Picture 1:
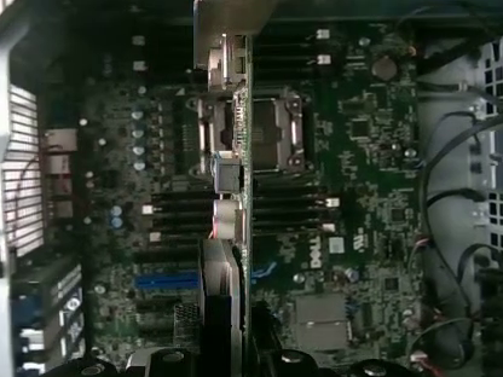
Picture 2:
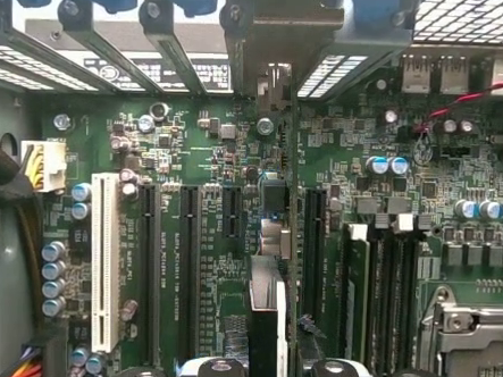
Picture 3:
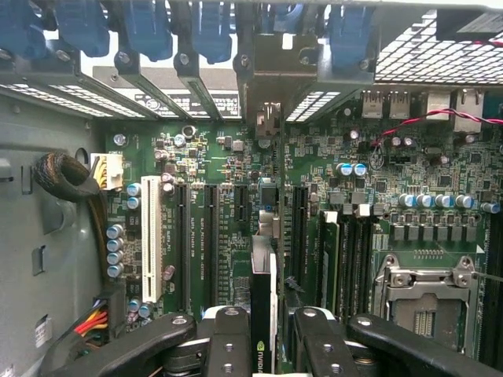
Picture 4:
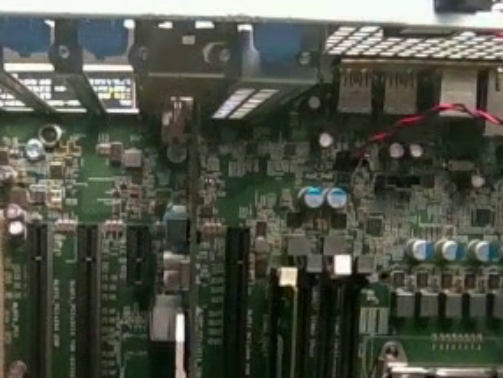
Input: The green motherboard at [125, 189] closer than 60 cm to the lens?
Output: yep
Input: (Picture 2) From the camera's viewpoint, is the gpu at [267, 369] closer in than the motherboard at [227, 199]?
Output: yep
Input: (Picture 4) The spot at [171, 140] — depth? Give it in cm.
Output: 28.3 cm
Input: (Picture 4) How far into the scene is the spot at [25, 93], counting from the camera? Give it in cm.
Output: 22.1 cm
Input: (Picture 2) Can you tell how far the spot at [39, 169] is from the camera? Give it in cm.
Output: 19.7 cm
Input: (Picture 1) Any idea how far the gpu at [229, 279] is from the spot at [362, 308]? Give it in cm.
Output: 30.3 cm
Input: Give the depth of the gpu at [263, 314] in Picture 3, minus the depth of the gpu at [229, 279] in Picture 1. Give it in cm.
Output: -2.2 cm
